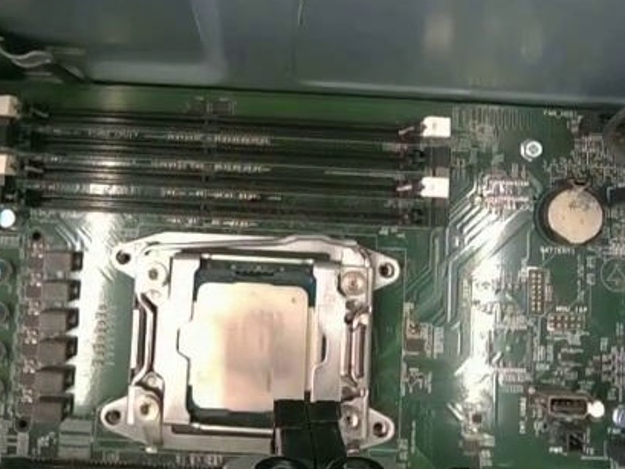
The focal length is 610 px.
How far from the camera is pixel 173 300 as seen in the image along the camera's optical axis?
208mm

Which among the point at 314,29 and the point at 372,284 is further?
the point at 372,284

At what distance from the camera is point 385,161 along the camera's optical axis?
0.218 meters

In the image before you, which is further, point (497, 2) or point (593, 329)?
point (593, 329)

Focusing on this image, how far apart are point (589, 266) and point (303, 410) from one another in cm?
13.1

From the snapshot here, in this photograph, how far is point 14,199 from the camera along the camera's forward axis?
199 mm

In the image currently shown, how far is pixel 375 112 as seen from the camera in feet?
0.719

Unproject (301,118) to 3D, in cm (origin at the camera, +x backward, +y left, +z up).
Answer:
(-21.8, 0.4, 4.2)

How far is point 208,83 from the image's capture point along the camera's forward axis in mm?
216

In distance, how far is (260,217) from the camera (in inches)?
8.52

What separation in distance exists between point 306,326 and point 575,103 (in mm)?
128

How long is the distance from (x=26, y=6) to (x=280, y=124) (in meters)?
0.093

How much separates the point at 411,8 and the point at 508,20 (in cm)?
2.6

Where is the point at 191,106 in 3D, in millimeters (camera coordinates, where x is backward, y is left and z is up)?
(-215, 44, 46)

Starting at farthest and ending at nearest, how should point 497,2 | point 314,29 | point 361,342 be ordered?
point 361,342, point 314,29, point 497,2

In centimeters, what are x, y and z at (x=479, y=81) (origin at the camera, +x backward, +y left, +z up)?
(-20.8, -5.7, 5.2)

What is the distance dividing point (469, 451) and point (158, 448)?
11.0cm

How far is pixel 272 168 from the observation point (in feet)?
0.712

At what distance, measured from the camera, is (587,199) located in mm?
222

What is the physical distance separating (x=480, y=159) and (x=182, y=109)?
0.110m

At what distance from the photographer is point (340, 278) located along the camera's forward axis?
21.4cm

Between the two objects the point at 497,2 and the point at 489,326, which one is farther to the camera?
the point at 489,326

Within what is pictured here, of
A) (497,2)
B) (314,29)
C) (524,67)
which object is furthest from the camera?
(524,67)
